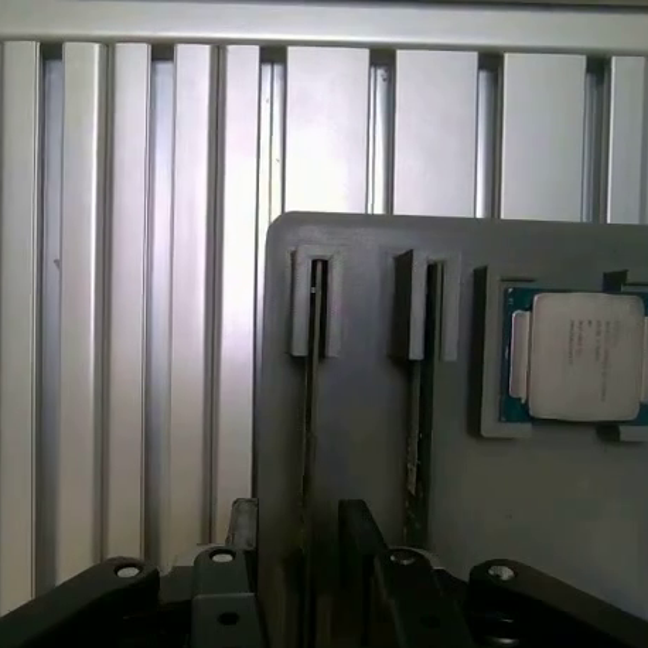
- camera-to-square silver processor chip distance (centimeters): 18.1
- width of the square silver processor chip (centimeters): 3.8
